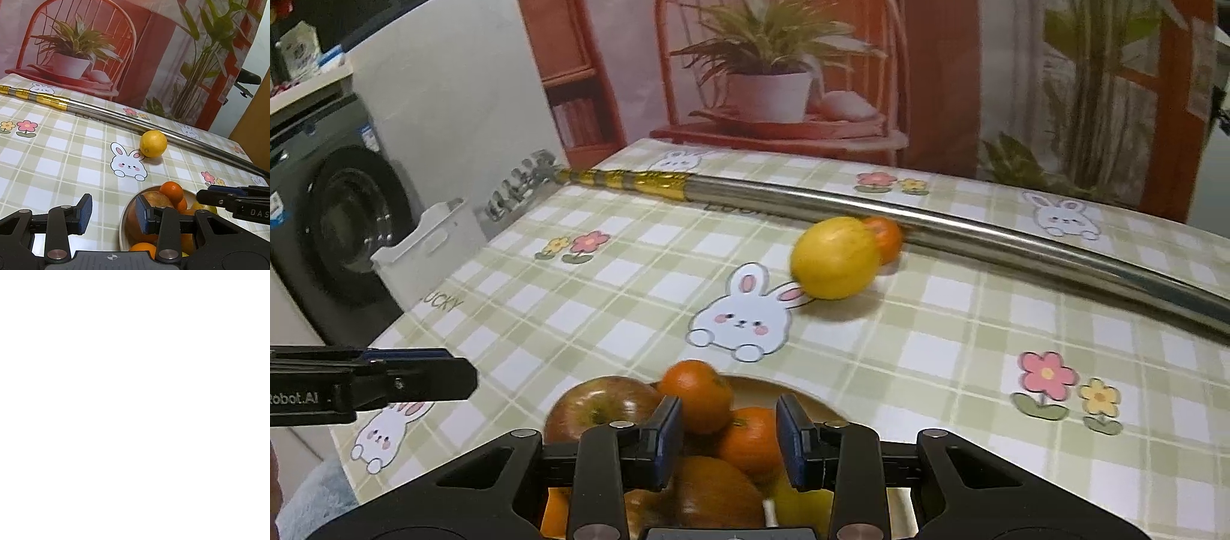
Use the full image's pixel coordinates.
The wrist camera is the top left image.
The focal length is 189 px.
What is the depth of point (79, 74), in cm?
67.6
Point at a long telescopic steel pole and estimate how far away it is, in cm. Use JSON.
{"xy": [142, 124], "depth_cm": 44.3}
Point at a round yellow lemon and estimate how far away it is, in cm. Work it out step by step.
Pixel: (153, 144)
Edges: (153, 130), (153, 158)
Size in the image = 158 − 130 = 28 px
Actual size ≈ 5.7 cm
Depth = focal length × actual size / size in the image = 189 × 5.7 / 28 = 38.5 cm
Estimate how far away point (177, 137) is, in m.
0.457
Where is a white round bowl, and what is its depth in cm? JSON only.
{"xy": [122, 225], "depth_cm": 21.4}
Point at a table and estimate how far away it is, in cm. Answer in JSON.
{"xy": [15, 145], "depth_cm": 29.0}
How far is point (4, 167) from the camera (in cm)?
24.8
